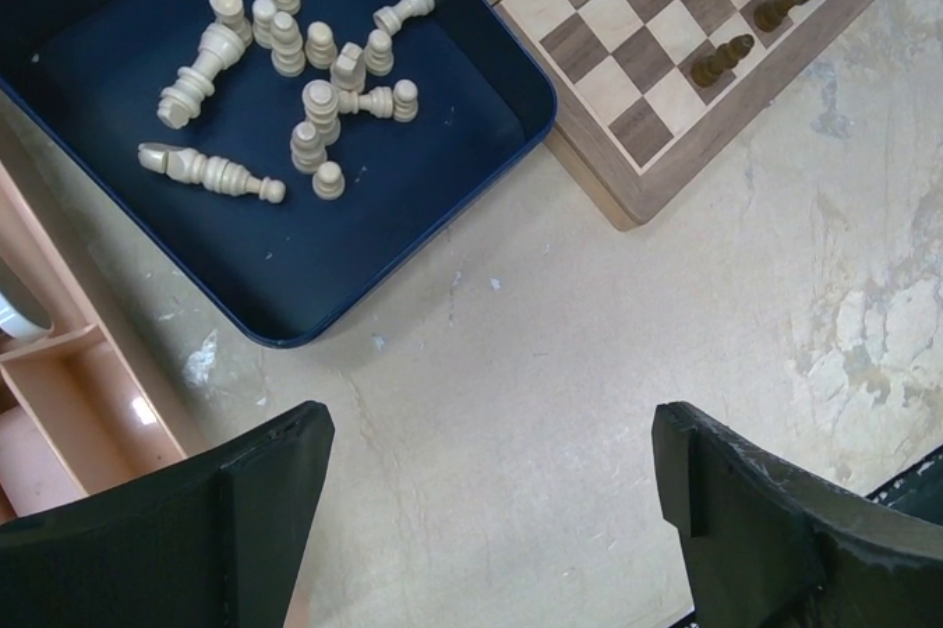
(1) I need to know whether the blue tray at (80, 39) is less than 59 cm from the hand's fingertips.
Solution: Yep.
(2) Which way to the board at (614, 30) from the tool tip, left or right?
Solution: With the gripper as reference, the board at (614, 30) sits to the right.
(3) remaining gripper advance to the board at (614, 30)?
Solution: The along-axis distance from the fingertips to the board at (614, 30) works out to 0.267 m.
